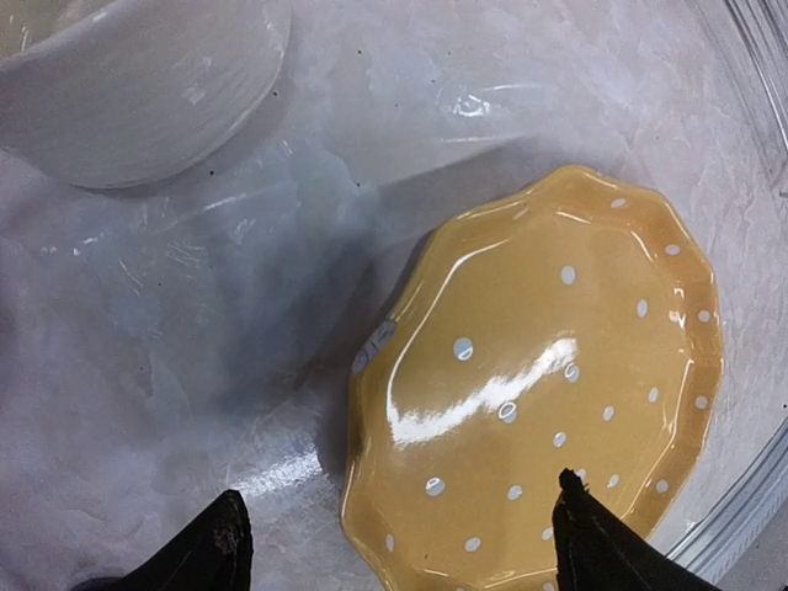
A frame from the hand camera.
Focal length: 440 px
> To set a sponge in the same half of the image as the cream mug at [121, 91], should the robot put it in the right or left half?
left
> Where should a robot be, left or right of the cream mug at [121, 91], to push it away from the side edge of the picture it's nearest?
left
